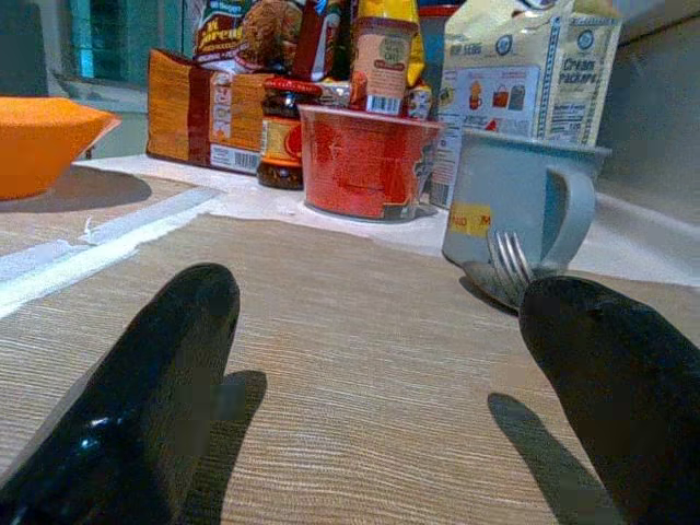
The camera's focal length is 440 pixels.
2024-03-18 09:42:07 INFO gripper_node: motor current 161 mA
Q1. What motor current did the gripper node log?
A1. 161 mA

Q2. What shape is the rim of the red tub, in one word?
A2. Round

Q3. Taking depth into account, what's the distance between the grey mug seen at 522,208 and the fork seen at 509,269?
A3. 3.4 centimetres

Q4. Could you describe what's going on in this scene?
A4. Two black gripper fingers reach over a tan, textured tabletop. Behind them are a grey mug, a fork, a red tub, a dark jar and an assortment of food packages. Part of something orange and bowl-like shows at the left edge.

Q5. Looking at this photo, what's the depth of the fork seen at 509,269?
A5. 22.1 centimetres

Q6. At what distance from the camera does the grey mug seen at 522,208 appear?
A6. 23.0 centimetres

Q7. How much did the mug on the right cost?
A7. Can't tell from the photo.

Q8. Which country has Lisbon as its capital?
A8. Lisbon is the capital of Portugal.

